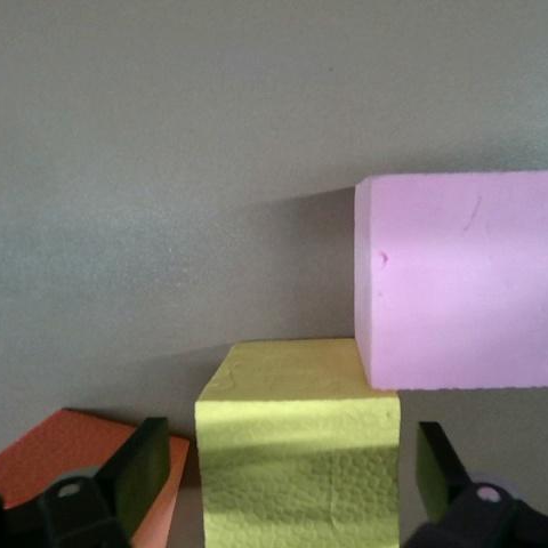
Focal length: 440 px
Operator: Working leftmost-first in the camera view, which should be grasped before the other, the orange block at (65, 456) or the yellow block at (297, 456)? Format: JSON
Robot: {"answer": "the orange block"}
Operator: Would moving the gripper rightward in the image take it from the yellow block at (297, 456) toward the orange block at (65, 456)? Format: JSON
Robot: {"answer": "no"}
